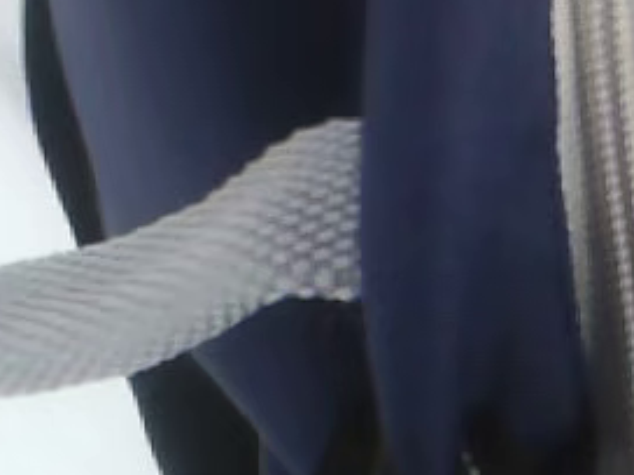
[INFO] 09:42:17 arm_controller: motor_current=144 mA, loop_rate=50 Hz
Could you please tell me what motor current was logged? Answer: The logged motor current was 144 mA.
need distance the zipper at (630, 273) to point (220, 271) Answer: 1.6 inches
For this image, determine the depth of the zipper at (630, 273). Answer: 4.3 inches
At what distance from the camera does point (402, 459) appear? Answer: 4.0 inches
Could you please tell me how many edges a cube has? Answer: Twelve edges.
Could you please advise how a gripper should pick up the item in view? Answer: Grip the strap firmly and lift gently.
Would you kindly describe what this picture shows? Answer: It is a blurry close-up of dark blue fabric with a grey woven strap coming out of it and a light zipper along the right side.
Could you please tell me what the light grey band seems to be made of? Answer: It seems to be made of woven synthetic webbing.
